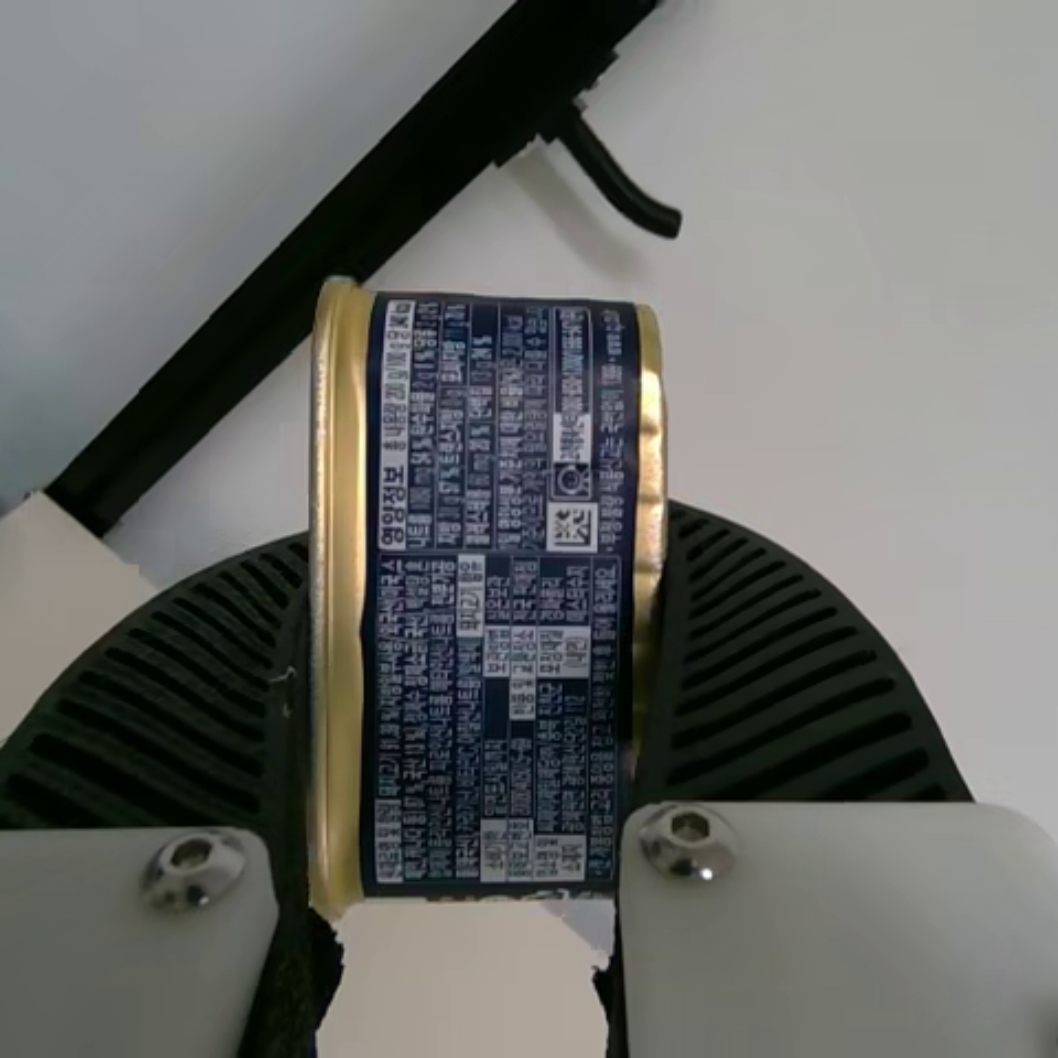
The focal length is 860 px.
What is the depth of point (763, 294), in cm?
44.1
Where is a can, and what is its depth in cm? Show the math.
Location: (490, 428)
Opposite edges: (485, 896), (489, 299)
Size in pixels = sqrt((489 - 485)^2 + (896 - 299)^2) = 597 px
Actual size ≈ 7.8 cm
Depth = focal length * actual size / size in pixels = 860 * 7.8 / 597 = 11.2 cm
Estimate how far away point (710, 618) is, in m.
0.105
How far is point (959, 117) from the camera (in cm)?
38.8
